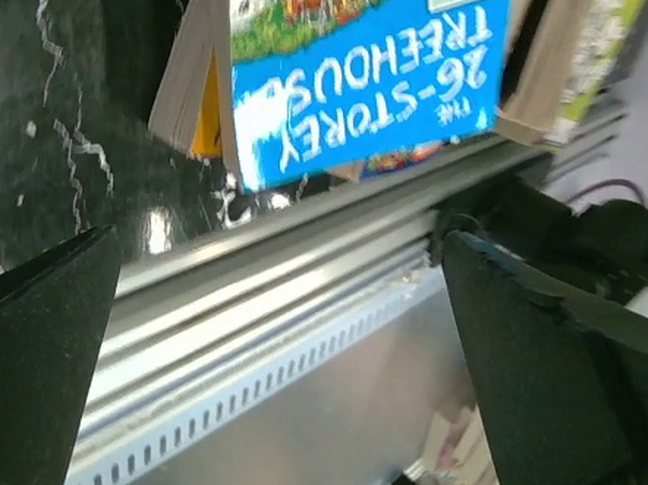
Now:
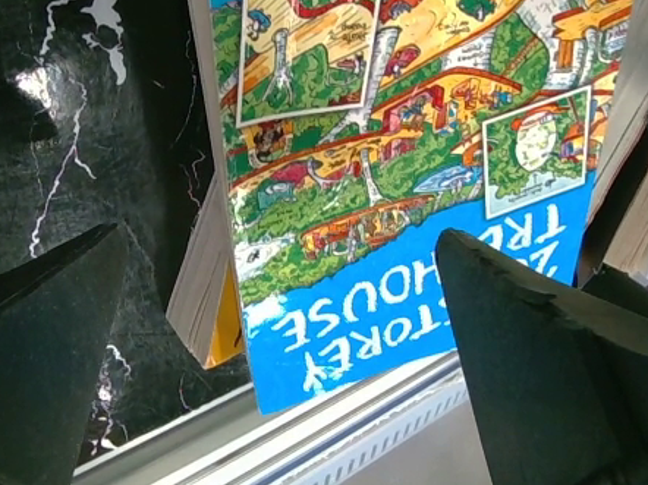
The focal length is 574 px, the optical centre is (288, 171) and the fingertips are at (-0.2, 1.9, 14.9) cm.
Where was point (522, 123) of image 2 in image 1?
out of view
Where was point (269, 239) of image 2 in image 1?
out of view
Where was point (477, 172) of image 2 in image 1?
out of view
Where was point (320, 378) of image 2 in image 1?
[293, 158]
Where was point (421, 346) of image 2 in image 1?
[379, 141]
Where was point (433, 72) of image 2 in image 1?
out of view
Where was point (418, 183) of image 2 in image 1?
out of view
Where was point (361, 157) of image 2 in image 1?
out of view
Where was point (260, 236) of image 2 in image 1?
out of view
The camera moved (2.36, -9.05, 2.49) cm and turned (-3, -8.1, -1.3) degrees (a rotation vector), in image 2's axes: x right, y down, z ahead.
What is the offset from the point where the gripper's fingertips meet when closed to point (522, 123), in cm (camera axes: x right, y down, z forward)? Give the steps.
Same point in image 1: out of view, so can't triangulate
Estimated depth ≈ 17.6 cm
Right of the camera = (x - centre x) × depth / focal length = (522 - 288) × 17.6 / 574 = 7.2 cm
Down from the camera = (y - centre y) × depth / focal length = (123 - 171) × 17.6 / 574 = -1.5 cm
From the fingertips = (right, down, depth) - fingertips = (7.2, -1.5, 17.6) - (-0.2, 1.9, 14.9) = (7.4, -3.4, 2.7) cm
Between the fingers? no
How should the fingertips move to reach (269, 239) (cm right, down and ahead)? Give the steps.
Same point in image 1: out of view, so can't triangulate
Estimated depth ≈ 16.5 cm
Right of the camera = (x - centre x) × depth / focal length = (269 - 288) × 16.5 / 574 = -0.5 cm
Down from the camera = (y - centre y) × depth / focal length = (239 - 171) × 16.5 / 574 = 2.0 cm
From the fingertips = (right, down, depth) - fingertips = (-0.5, 2.0, 16.5) - (-0.2, 1.9, 14.9) = (-0.3, 0.1, 1.6) cm
Between the fingers? maybe
